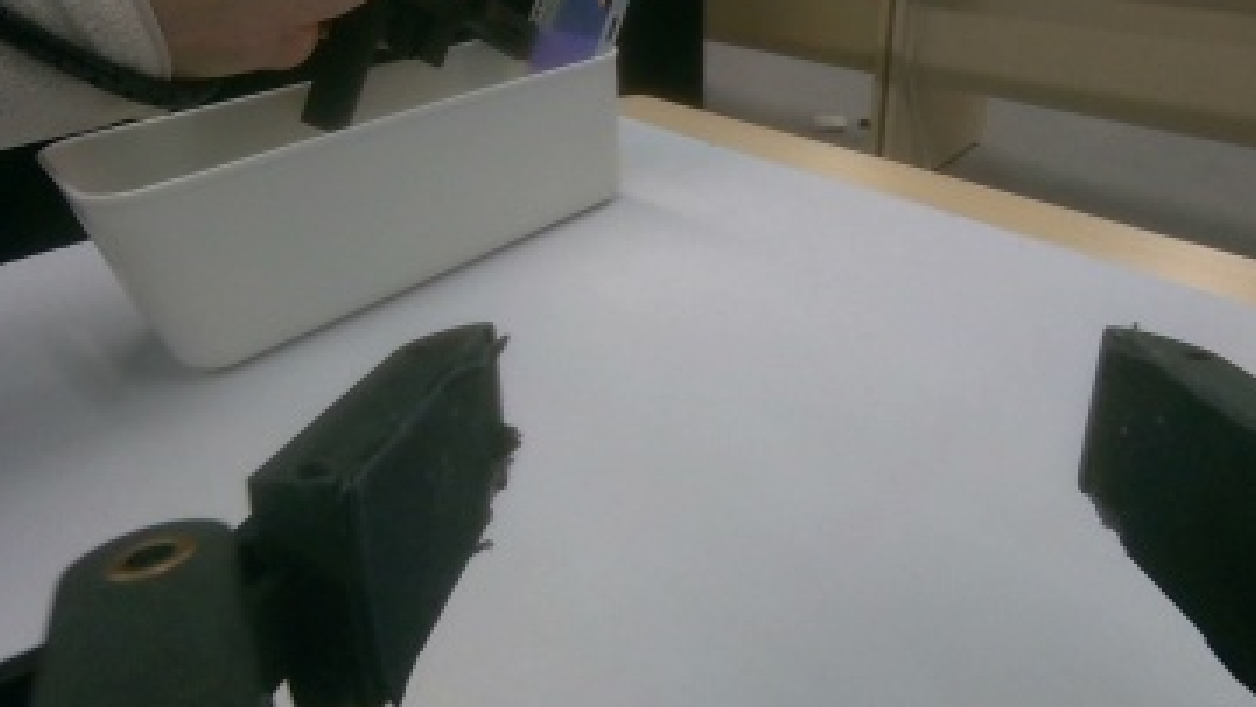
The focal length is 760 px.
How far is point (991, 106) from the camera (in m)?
2.384
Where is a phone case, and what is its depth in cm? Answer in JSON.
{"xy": [582, 1], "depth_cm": 44.9}
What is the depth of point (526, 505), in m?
0.279
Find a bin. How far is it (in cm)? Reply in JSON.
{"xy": [369, 229], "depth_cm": 36.8}
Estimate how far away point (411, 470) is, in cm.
6.9
